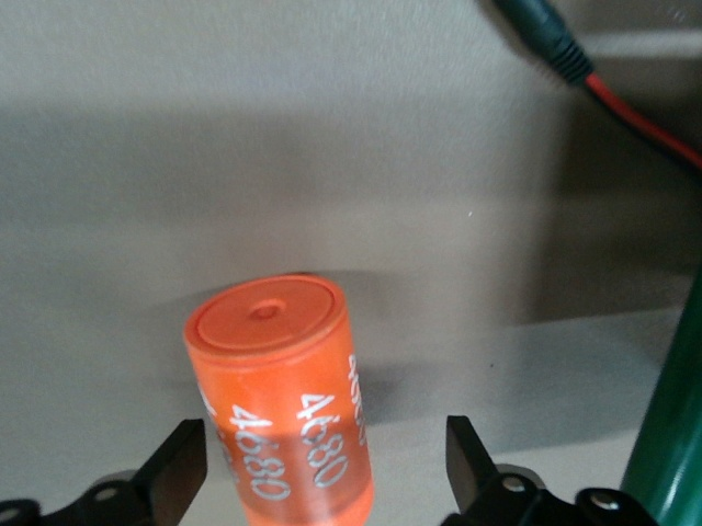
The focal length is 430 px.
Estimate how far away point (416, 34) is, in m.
0.119
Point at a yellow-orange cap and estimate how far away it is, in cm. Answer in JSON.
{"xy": [269, 344], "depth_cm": 10.7}
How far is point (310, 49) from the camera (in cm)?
11.6
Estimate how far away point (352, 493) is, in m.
0.132
